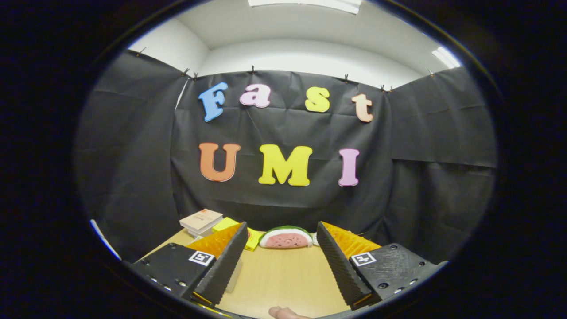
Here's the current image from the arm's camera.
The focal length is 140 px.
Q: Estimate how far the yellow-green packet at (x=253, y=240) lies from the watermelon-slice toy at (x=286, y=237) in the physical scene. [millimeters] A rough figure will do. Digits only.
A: 189
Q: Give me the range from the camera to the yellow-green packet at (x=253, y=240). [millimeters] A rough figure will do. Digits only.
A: 659
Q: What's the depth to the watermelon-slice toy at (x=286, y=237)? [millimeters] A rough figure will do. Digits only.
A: 653
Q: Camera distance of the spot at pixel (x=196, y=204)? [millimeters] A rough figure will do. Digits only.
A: 938
